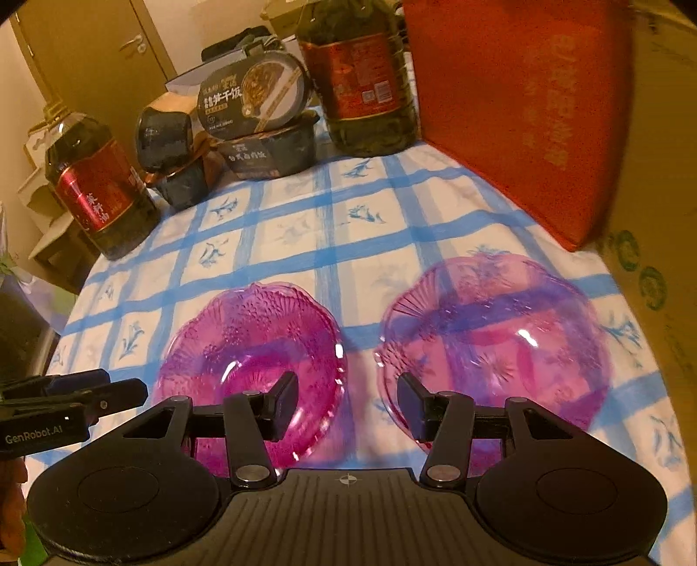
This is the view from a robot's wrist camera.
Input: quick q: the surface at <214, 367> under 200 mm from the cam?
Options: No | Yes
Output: No
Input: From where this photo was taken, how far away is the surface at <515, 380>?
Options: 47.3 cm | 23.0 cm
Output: 23.0 cm
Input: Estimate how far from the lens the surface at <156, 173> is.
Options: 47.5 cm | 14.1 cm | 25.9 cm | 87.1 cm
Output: 47.5 cm
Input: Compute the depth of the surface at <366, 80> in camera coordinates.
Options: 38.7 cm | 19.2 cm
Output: 38.7 cm
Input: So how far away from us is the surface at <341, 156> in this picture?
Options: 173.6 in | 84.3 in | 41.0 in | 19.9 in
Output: 19.9 in
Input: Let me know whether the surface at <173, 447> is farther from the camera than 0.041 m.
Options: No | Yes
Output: Yes
